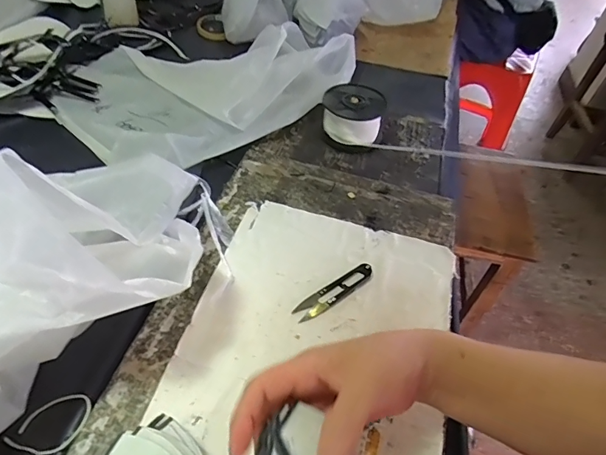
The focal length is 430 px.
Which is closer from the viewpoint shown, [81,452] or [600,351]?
[81,452]

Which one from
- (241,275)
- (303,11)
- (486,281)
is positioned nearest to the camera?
(241,275)

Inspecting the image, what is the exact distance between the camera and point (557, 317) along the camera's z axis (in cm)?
136.5

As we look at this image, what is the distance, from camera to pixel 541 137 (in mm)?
2125

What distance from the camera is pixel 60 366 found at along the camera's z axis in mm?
401

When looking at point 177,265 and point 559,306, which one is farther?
point 559,306

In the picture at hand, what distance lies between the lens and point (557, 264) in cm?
150.0

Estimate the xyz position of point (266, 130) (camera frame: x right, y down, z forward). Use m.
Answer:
(-0.055, -0.145, 0.639)

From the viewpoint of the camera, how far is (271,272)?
0.48 m

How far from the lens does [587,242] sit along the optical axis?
1.61 meters

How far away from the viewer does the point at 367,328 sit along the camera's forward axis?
17.39 inches

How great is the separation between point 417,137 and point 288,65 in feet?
0.76

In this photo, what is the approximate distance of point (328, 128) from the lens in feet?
2.13

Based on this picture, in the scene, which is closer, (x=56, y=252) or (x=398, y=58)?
(x=56, y=252)

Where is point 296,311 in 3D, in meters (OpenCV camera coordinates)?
(-0.007, 0.087, 0.443)

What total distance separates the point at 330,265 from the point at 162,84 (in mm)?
426

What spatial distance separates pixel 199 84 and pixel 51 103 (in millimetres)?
220

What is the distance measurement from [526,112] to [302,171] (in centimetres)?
202.2

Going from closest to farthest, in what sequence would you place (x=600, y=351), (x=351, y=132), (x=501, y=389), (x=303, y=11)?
1. (x=501, y=389)
2. (x=351, y=132)
3. (x=303, y=11)
4. (x=600, y=351)

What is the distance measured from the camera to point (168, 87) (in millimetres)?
678

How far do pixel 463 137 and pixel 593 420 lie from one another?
1.87 m

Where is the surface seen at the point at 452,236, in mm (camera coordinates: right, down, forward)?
(188, 11, 536)

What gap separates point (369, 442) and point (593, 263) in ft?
5.04
